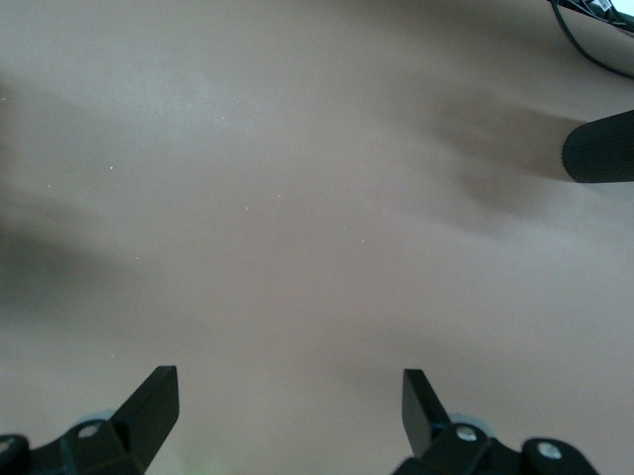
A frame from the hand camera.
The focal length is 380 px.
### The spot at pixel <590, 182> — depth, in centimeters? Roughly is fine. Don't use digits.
Fifty-nine centimetres.

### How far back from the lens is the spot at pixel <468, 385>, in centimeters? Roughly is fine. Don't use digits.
Sixty-five centimetres.

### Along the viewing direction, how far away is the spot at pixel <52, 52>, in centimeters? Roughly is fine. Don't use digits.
Fifty-eight centimetres.

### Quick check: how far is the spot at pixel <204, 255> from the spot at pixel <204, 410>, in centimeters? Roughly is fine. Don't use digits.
Twenty-seven centimetres.

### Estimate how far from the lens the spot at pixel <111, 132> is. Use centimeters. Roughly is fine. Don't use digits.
Fifty-nine centimetres.

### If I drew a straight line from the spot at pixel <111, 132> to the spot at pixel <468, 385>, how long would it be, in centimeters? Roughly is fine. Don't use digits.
Seventy-one centimetres.

